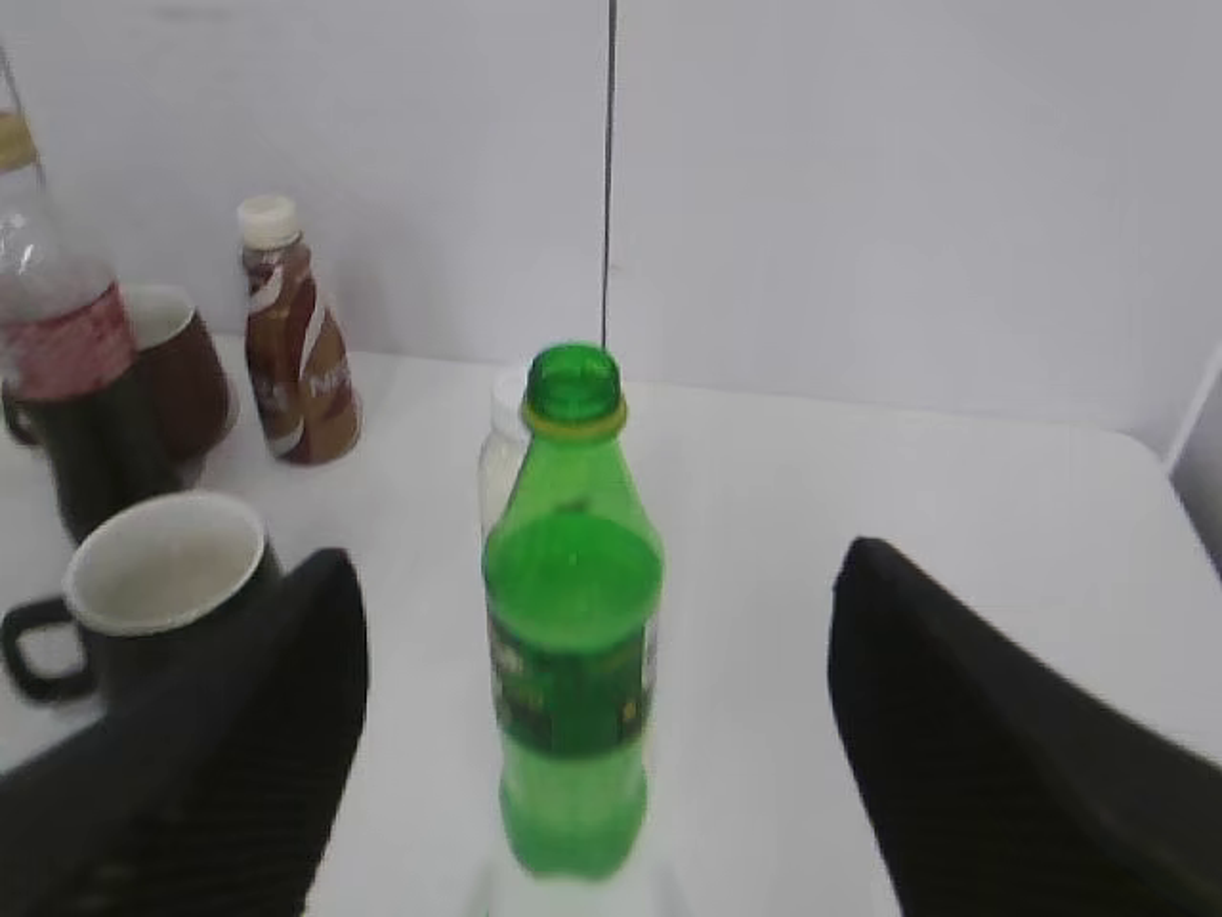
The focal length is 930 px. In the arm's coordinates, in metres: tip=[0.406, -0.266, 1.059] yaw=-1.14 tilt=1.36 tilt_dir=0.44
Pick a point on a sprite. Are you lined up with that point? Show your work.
Sprite: pixel (568, 652)
Going straight down, the gripper lands: below the picture
Error right in the picture ~ -0.011 m
Error up in the picture ~ 0.105 m
Picture right, in the arm's axes = (cos(yaw), sin(yaw)) = (cos(-1.14), sin(-1.14)) = (0.418, -0.909)
Picture up, in the arm's axes = (-sin(yaw), cos(yaw)) = (0.909, 0.418)
Move = error right * picture right + error up * picture up = -0.011 * (0.418, -0.909) + 0.105 * (0.909, 0.418) = (0.091, 0.054) m
Target = tip + move = (0.406, -0.266) + (0.091, 0.054) = (0.497, -0.212) m
Distance to move = sqrt(0.091**2 + 0.054**2) = 0.106 m
Lined up (within 0.02 m)? 0.106 >= 0.02, so no
